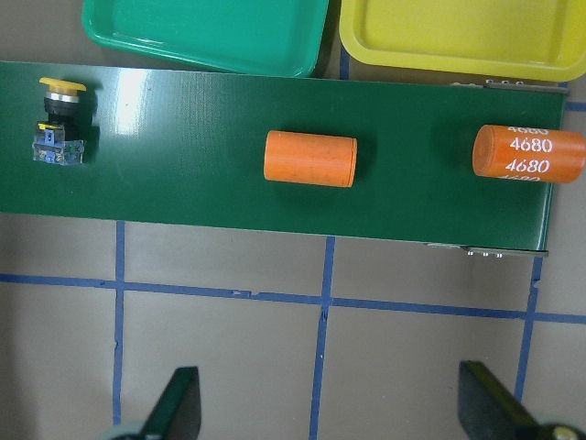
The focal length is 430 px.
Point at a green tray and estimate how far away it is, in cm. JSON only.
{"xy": [176, 148], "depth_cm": 41.5}
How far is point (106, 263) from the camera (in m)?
0.51
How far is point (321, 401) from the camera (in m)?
0.52
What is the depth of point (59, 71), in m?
0.41
